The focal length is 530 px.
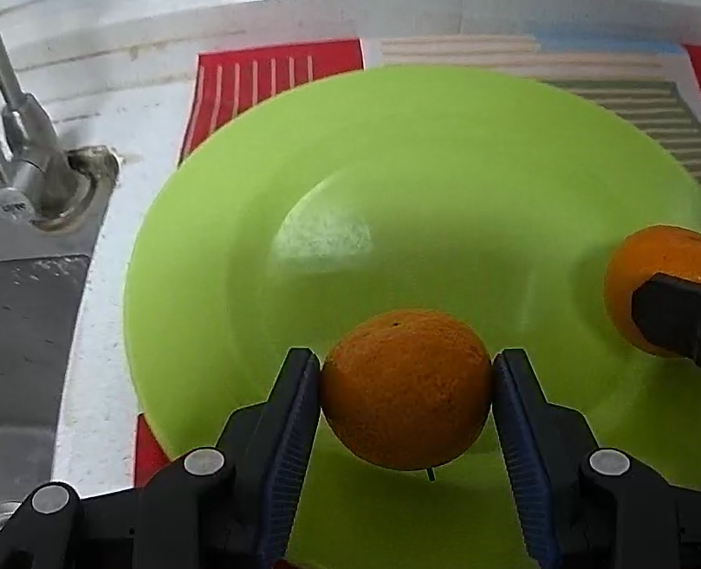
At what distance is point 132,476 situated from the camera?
0.481 ft

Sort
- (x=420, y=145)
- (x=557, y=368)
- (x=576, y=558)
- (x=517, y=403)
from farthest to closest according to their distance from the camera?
1. (x=420, y=145)
2. (x=557, y=368)
3. (x=517, y=403)
4. (x=576, y=558)

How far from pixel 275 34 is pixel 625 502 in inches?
10.86

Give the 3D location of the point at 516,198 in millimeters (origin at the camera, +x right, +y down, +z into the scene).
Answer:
(66, -34, 202)

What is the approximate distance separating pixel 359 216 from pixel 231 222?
0.048 m

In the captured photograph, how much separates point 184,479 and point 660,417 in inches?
5.23

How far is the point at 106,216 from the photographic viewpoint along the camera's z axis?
0.221 meters

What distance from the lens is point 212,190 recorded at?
7.79 inches

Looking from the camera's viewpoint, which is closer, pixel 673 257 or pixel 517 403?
pixel 517 403

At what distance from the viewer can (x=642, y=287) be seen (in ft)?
0.398

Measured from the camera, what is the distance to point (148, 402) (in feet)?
0.467

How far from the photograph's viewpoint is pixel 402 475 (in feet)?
0.451

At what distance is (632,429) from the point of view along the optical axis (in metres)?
0.138

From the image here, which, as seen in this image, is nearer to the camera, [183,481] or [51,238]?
[183,481]

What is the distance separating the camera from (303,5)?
0.258 metres

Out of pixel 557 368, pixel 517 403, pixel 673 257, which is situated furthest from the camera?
pixel 557 368

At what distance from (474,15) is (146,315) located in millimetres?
235

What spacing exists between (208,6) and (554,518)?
0.922 ft

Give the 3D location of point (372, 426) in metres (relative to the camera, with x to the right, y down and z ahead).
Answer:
(0.004, 0.030, 0.111)

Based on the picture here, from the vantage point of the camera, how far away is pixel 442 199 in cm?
20.5

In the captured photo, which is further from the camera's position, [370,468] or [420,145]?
[420,145]

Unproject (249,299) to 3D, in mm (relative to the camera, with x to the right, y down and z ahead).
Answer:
(-34, 5, 178)

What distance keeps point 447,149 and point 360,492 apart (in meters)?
0.146
